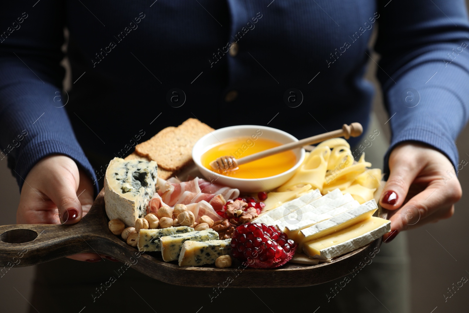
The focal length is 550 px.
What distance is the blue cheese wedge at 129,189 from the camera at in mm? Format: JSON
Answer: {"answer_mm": 487}
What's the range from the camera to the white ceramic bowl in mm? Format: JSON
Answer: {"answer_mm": 598}
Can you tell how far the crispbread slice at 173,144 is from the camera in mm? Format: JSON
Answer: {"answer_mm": 596}
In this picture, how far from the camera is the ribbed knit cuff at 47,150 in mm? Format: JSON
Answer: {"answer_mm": 535}
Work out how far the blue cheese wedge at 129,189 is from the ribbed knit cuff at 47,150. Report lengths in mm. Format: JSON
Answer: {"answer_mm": 107}
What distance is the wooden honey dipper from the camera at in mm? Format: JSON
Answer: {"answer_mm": 556}
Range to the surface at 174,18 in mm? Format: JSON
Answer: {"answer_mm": 581}
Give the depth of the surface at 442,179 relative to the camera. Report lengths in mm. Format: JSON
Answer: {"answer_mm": 546}
